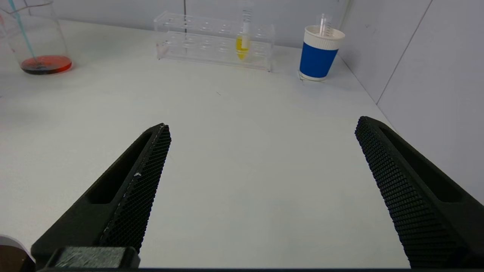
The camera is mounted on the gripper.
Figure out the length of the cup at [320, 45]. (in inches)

Roughly 3.6 in.

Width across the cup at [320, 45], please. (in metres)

Roughly 0.063 m.

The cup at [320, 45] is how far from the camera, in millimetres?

Roughly 456 mm.

